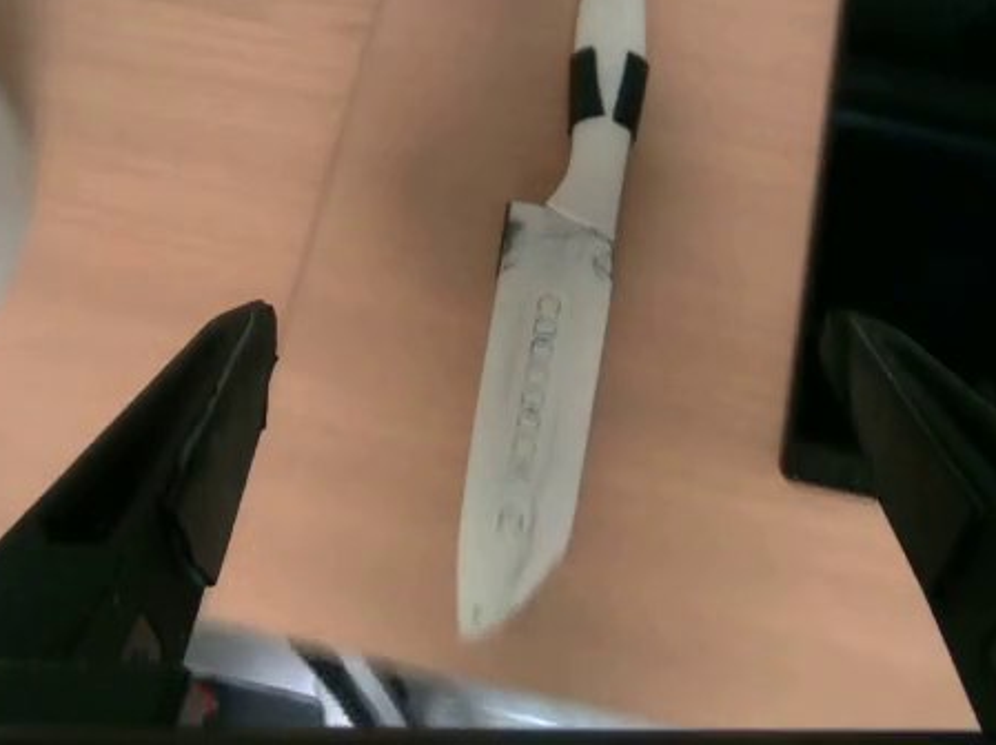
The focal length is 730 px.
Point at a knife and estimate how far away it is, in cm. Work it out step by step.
Location: (555, 253)
Endpoints: (497, 287), (608, 305)
Apparent span = sqrt((608 - 497)^2 + (305 - 287)^2) = 112 px
True span: about 4.4 cm
Distance from the camera = focal length * true span / apparent span = 730 * 4.4 / 112 = 28.7 cm
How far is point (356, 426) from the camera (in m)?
0.279
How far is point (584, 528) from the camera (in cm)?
27.3
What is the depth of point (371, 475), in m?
0.275
